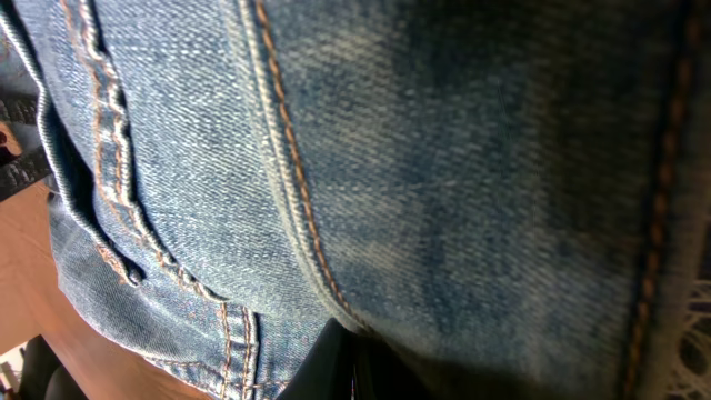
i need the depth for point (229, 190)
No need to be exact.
3 inches.
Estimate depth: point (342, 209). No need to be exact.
3 inches.
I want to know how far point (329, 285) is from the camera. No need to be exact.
3 inches.
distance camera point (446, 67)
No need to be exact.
2 inches.
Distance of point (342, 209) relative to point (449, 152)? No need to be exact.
1 inch.
